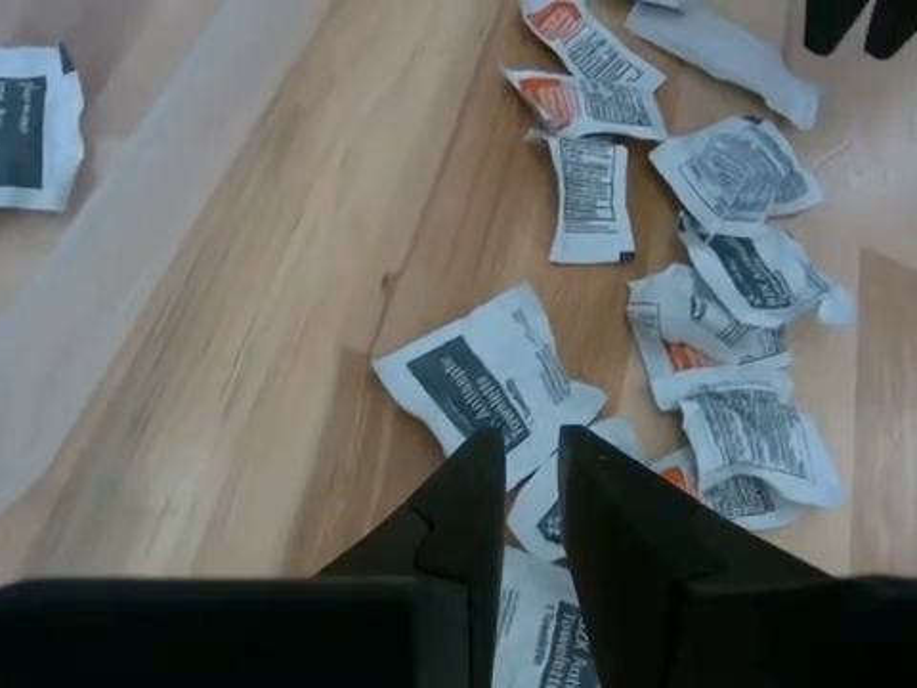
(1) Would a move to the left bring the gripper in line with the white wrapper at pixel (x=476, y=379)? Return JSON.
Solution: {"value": true}
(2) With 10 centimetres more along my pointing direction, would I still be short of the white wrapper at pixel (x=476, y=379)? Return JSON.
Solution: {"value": false}
